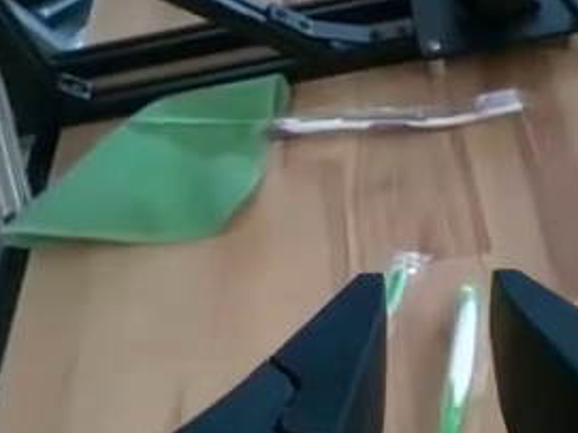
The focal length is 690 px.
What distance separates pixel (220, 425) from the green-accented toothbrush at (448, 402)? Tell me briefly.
Roughly 32.8 cm.
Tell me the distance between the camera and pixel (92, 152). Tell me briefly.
Estimated at 52.7 cm.
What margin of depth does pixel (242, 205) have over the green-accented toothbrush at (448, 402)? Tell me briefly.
By about 11.9 cm.
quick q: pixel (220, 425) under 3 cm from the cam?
No
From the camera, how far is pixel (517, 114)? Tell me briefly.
46.6 cm.
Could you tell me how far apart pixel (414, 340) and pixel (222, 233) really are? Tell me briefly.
About 15.3 cm, straight-line.
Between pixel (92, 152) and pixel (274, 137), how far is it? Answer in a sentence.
The distance is about 13.3 cm.
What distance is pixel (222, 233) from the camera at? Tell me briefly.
Looks like 47.6 cm.
